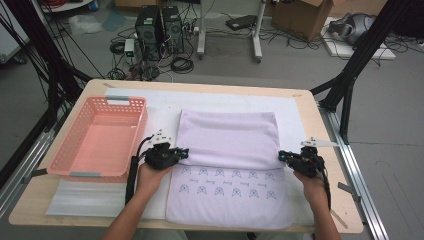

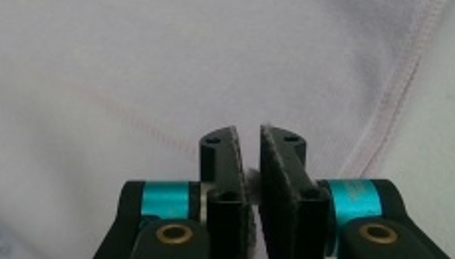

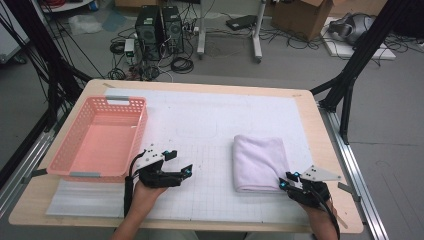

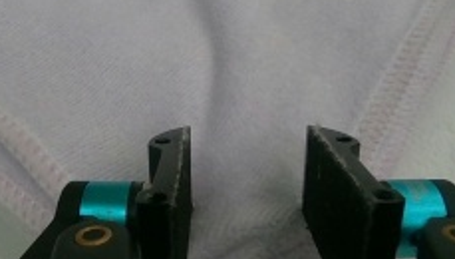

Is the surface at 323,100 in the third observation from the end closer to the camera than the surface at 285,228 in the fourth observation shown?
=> no
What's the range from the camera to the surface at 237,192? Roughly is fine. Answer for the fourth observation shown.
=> 0.10 metres
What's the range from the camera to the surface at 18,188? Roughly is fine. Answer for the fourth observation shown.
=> 0.09 metres
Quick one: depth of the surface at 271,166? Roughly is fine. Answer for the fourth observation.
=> 0.10 metres
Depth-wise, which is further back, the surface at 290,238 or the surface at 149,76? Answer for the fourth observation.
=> the surface at 149,76
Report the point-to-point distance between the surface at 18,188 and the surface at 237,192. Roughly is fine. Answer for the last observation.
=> 0.05 metres
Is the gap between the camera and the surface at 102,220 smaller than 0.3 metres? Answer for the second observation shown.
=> yes
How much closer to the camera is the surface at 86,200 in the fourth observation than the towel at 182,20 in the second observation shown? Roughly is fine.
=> 0.12 metres
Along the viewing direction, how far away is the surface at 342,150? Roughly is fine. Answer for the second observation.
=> 0.14 metres
